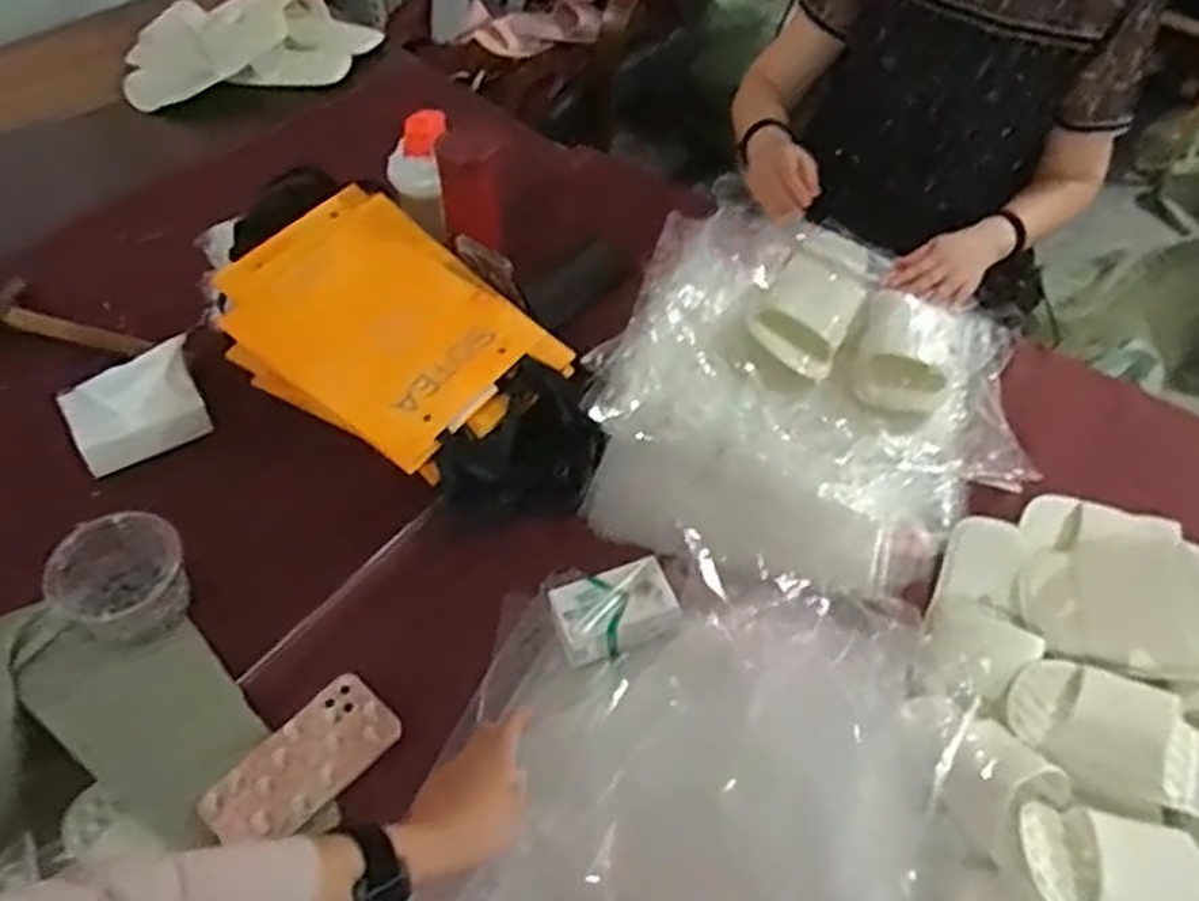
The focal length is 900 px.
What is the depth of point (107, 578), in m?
0.80
